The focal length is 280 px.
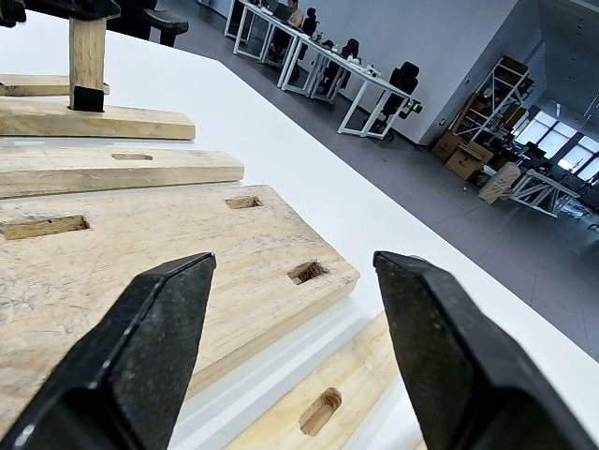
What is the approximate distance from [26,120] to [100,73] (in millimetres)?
71

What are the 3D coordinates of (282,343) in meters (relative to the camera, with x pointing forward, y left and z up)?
(0.192, 0.010, -0.068)

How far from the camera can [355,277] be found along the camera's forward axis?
236 millimetres

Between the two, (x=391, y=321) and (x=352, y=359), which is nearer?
(x=391, y=321)

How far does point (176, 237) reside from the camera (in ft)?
0.62

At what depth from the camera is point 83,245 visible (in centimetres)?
15.7

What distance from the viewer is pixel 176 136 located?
1.074 feet

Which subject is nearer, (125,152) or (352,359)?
(352,359)

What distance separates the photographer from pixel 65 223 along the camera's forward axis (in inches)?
6.56

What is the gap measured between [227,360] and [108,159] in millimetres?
184

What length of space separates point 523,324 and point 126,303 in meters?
0.43

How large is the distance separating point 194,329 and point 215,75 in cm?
66.1

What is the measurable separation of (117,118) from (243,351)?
256 millimetres

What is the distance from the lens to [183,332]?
77 millimetres

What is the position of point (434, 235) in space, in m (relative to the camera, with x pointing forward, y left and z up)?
(0.435, -0.212, 0.011)

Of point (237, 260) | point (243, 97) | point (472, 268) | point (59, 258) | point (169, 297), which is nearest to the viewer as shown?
point (169, 297)

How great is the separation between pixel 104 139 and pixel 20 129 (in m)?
0.06

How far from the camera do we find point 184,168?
0.26 m

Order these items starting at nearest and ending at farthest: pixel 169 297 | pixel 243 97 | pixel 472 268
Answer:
pixel 169 297
pixel 472 268
pixel 243 97

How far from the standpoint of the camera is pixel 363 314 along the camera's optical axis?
0.806ft

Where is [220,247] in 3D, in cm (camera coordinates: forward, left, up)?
(19.9, 5.3, -0.3)

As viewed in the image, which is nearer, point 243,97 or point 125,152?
point 125,152

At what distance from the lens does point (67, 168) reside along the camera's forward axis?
19.7 cm
